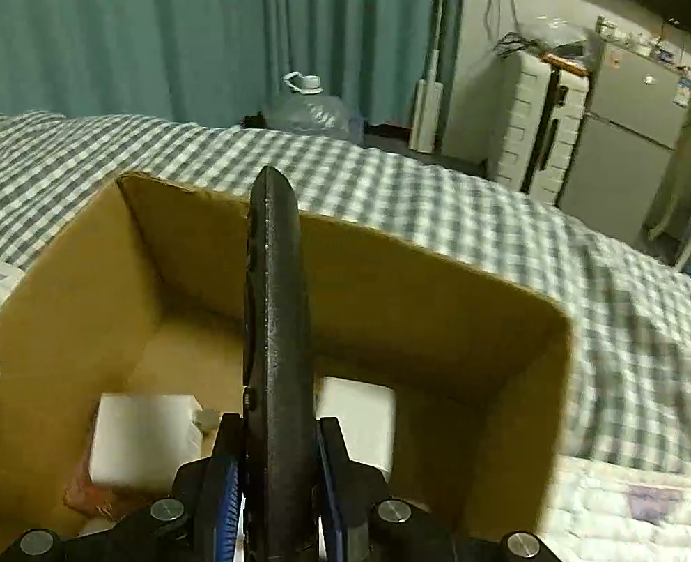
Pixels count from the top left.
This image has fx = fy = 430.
pixel of the cardboard box: column 482, row 330
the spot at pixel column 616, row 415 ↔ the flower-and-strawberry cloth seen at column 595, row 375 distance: Flower-and-strawberry cloth not visible.
point-to-point distance the spot at pixel column 251, row 82–the spot at pixel column 172, row 18: 68.2 cm.
distance from camera to the spot at pixel column 593, row 203: 150.9 cm.
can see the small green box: N.
